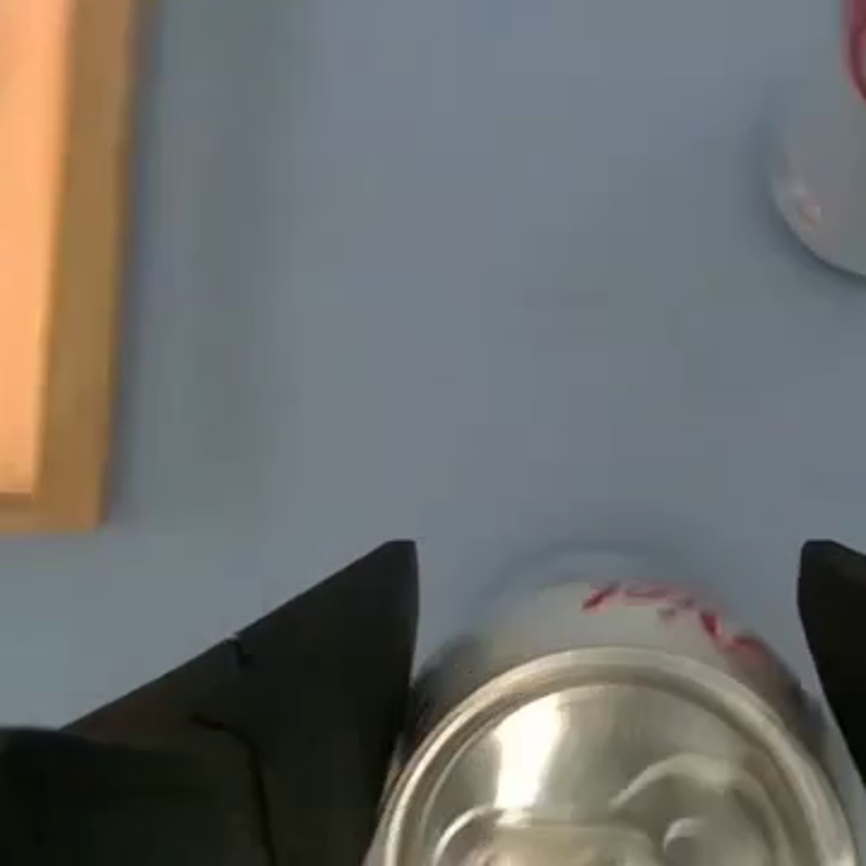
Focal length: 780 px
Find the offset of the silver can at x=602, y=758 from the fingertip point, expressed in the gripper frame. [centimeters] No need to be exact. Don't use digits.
Left by zero centimetres, then down by one centimetre, then back by three centimetres
